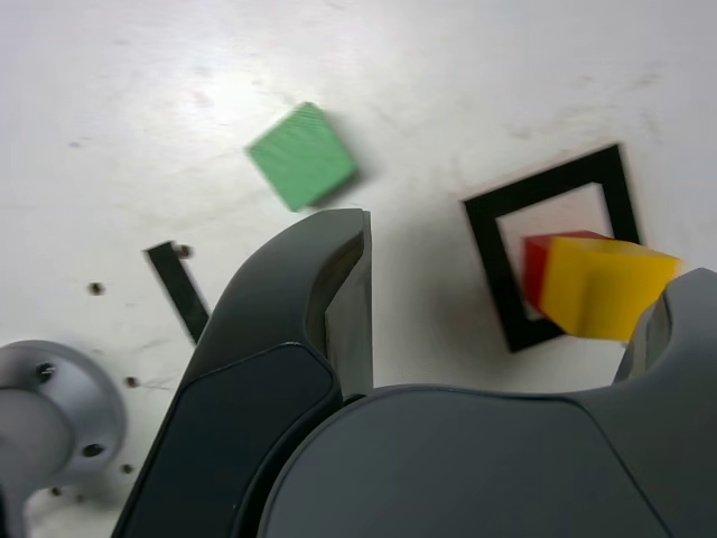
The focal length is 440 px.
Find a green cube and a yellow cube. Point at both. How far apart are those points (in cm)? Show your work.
Green cube: pixel (303, 157), depth ~ 21.9 cm
Yellow cube: pixel (601, 283), depth ~ 19.4 cm
Offset in the image plane ~ 14.9 cm
Depth offset = 21.9 - 19.4 = 2.5 cm
Distance = sqrt(offset in the image plane**2 + depth offset**2) = sqrt(14.9**2 + 2.5**2) = 15.1 cm
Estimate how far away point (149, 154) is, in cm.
25.8
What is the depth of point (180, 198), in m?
0.264
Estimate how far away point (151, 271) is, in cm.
27.6
